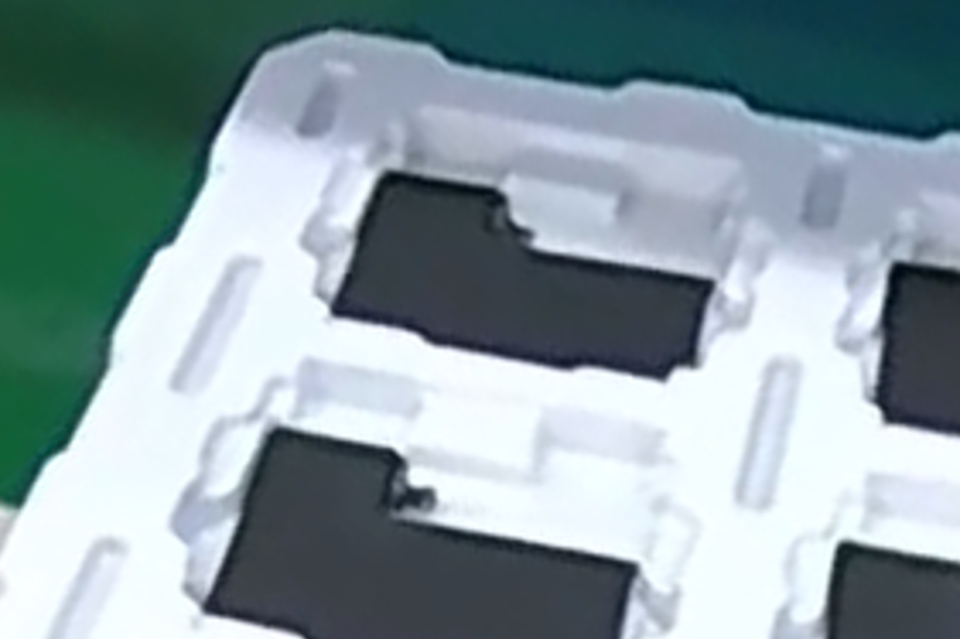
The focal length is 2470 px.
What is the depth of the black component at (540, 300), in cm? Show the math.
Endpoints: (356, 236), (700, 334)
Real span ≈ 7.9 cm
Span in the image = √((700 - 356)² + (334 - 236)²) = 358 px
Depth = focal length · real span / span in the image = 2470 · 7.9 / 358 = 54.5 cm
